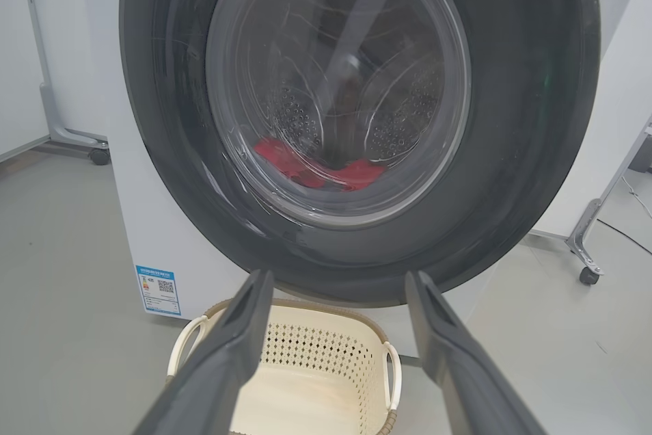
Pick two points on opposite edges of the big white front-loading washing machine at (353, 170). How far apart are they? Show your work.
Actual span ≈ 45.7 cm
Opposite edges: (114, 170), (568, 170)
Span in pixels = 568 - 114 = 454 px
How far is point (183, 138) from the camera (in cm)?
33.6
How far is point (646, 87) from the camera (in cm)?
74.3
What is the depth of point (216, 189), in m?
0.358
